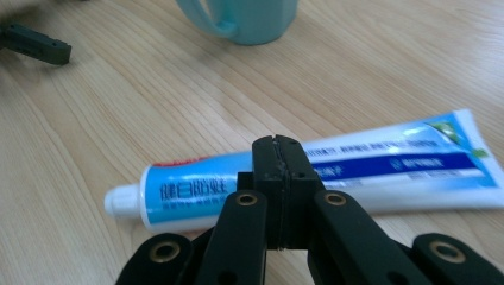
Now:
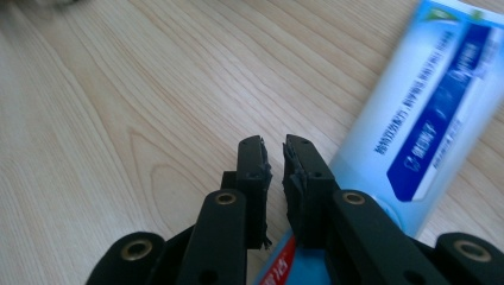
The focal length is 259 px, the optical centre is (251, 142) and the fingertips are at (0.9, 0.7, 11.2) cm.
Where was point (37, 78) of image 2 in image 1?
[22, 139]
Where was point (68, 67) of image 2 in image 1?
[53, 128]
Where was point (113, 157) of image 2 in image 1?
[95, 215]
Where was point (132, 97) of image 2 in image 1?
[114, 158]
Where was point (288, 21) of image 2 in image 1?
[252, 90]
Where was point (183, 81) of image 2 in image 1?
[161, 143]
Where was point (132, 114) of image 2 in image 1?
[114, 174]
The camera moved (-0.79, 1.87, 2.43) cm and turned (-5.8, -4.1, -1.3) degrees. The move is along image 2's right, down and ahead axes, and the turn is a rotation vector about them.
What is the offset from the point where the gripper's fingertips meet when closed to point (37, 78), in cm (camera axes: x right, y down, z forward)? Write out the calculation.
In image 1: (22, 139)
Lens distortion: small
Without the rotation = (22, 139) rotated by (5.8, 4.1, 1.3) degrees = (52, 109)
Disparity in y = 109 − 78 = 31 px
Pixels from centre = 109 − 142 = -33 px
Depth = (focal length × move down − pixels from centre × move ahead) / disparity = (259 × 1.87 − (-33) × 2.43) / 31 = (484.33 − (-80.19)) / 31 = 564.52 / 31 = 18.2 cm
Right of the camera ≈ -15.2 cm
Down from the camera ≈ -4.5 cm
Offset = (right, down, depth) − fingertips = (-15.2, -4.5, 18.2) − (0.9, 0.7, 11.2) = (-16.1, -5.2, 7.0) cm
If I closed now, would that point be between the fingertips? no
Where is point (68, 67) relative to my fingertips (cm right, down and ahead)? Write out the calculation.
In image 1: (53, 128)
Lens distortion: small
Without the rotation = (53, 128) rotated by (5.8, 4.1, 1.3) degrees = (80, 99)
Disparity in y = 99 − 67 = 32 px
Pixels from centre = 99 − 142 = -43 px
Depth = (focal length × move down − pixels from centre × move ahead) / disparity = (259 × 1.87 − (-43) × 2.43) / 32 = (484.33 − (-104.49)) / 32 = 588.82 / 32 = 18.4 cm
Right of the camera ≈ -13.2 cm
Down from the camera ≈ -5.4 cm
Offset = (right, down, depth) − fingertips = (-13.2, -5.4, 18.4) − (0.9, 0.7, 11.2) = (-14.1, -6.1, 7.2) cm
If I closed now, would that point be between the fingertips? no
